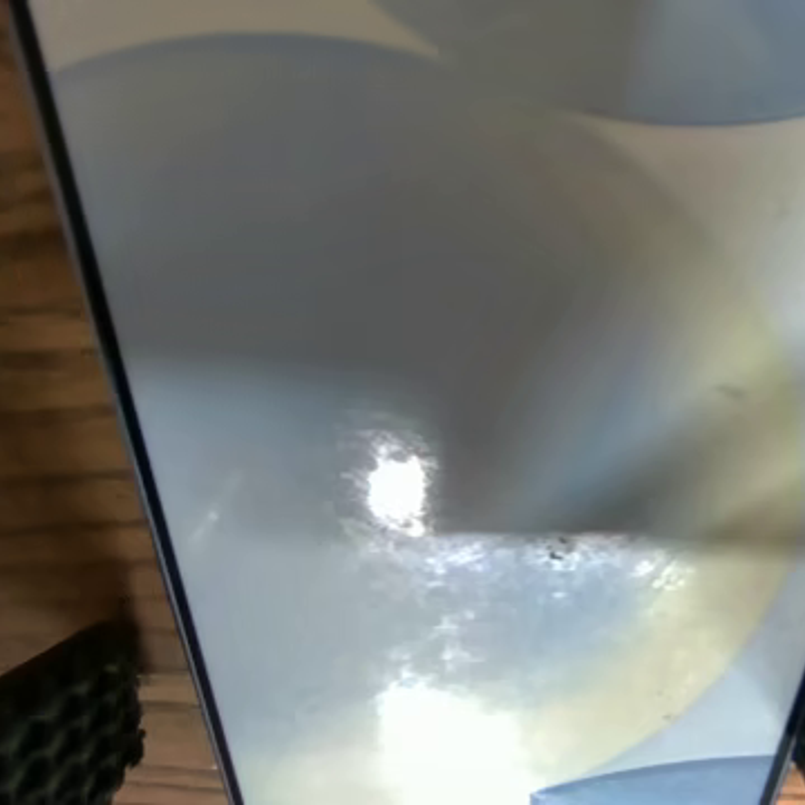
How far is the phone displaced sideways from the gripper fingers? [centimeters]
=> right by 0.8 cm
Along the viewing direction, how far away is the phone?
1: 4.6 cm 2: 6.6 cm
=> 2: 6.6 cm
